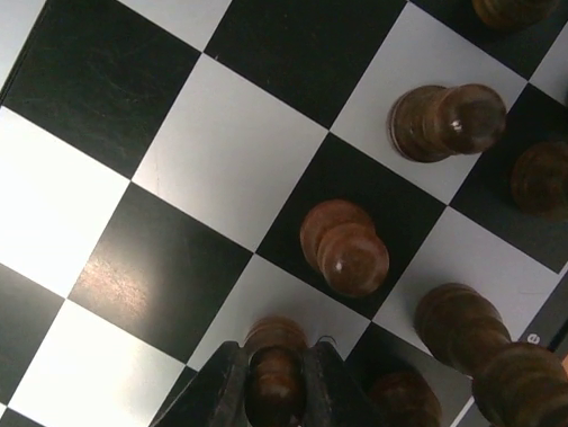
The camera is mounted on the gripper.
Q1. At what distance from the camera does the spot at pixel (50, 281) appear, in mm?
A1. 99mm

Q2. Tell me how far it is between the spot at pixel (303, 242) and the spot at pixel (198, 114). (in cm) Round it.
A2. 4cm

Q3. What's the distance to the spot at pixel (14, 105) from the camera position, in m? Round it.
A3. 0.09m

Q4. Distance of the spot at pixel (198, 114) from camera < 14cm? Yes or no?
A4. Yes

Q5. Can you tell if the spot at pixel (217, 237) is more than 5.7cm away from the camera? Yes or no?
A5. Yes

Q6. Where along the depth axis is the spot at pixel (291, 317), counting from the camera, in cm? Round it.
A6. 10cm

